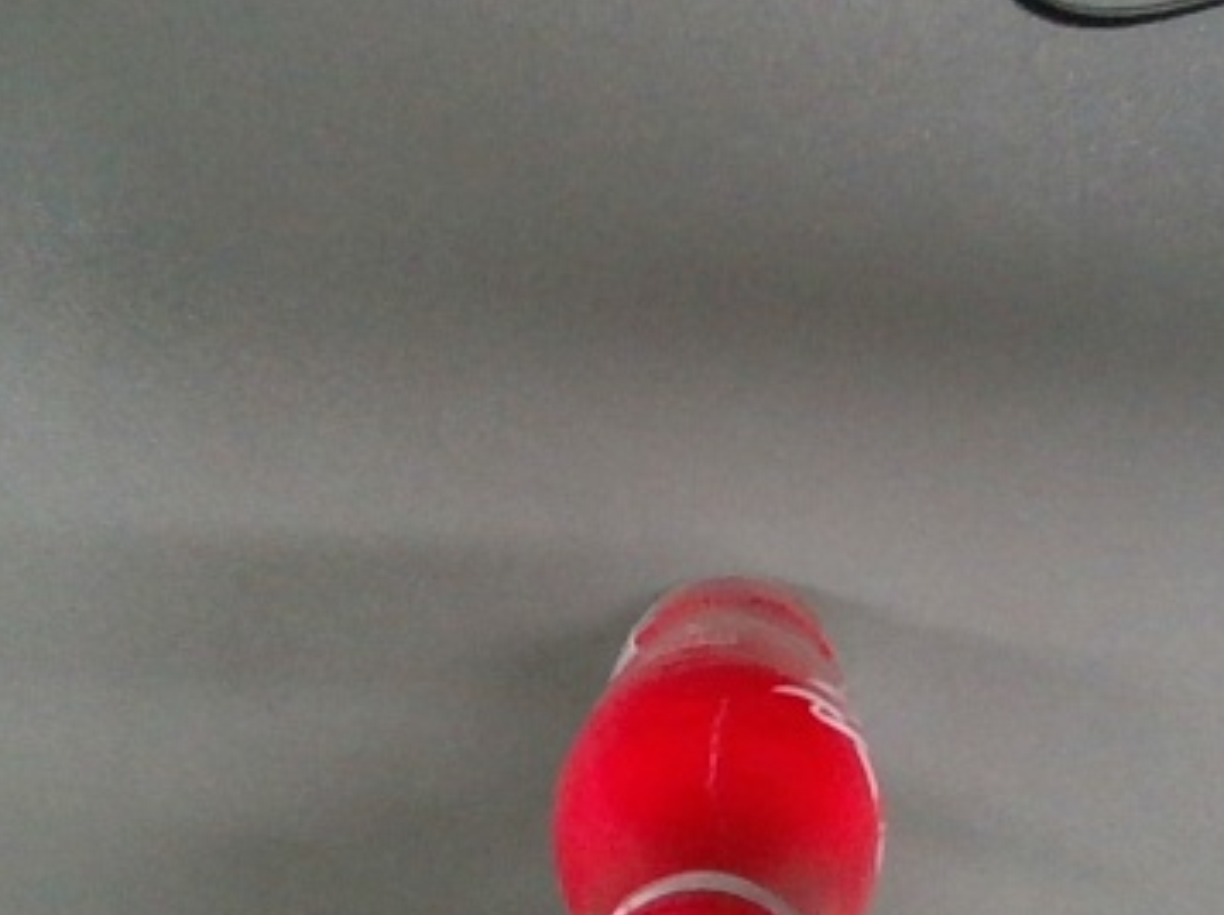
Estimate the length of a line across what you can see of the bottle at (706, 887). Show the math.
True size ≈ 4.3 cm
Endpoints: (564, 887), (872, 887)
Size in the image = 872 - 564 = 308 px
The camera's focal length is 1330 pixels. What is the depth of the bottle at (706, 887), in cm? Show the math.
Distance = focal length * true size / size in the image = 1330 * 4.3 / 308 = 18.6 cm
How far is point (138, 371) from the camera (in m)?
0.297
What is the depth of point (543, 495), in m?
0.301
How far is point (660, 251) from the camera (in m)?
0.296
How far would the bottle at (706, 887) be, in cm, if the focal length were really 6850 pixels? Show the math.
Distance = focal length * true size / size in the image = 6850 * 4.3 / 308 = 95.6 cm
